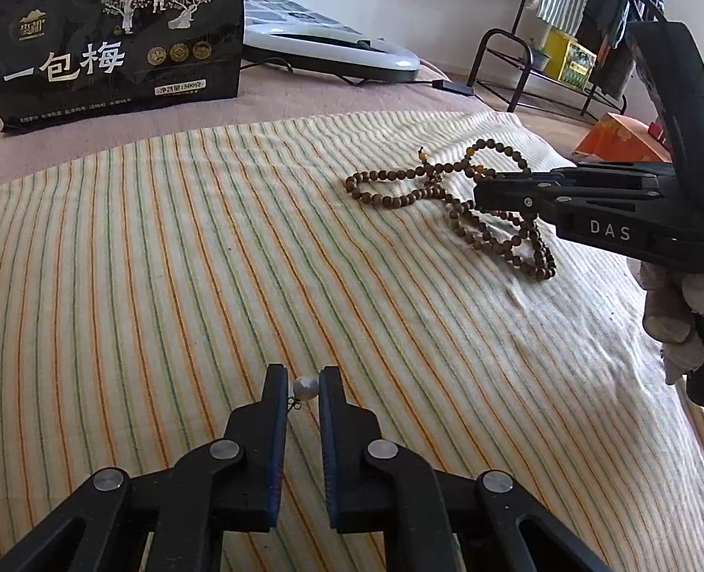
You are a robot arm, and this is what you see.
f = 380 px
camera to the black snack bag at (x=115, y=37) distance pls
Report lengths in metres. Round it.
0.21
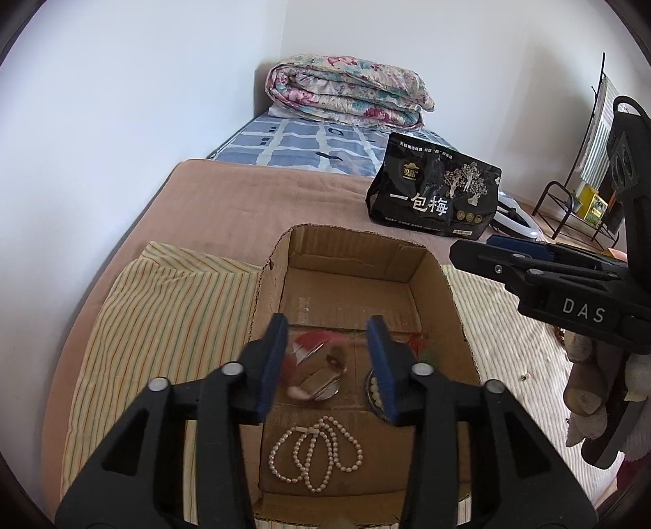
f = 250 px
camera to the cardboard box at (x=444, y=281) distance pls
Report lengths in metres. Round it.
0.24
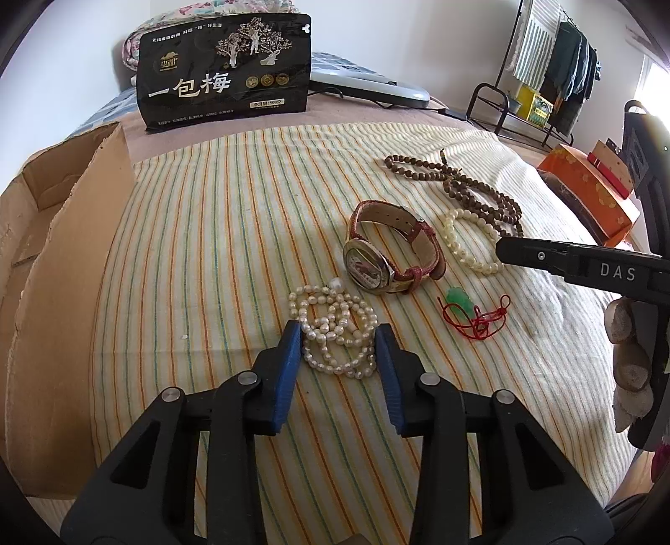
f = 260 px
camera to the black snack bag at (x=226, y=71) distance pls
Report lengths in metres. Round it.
0.24
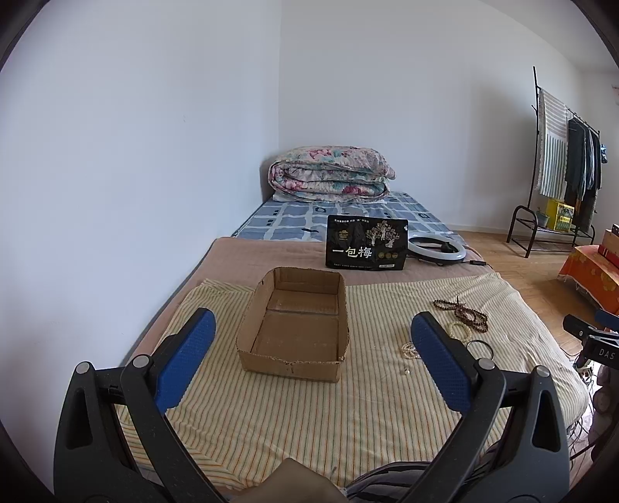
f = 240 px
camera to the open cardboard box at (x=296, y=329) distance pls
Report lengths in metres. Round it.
0.45
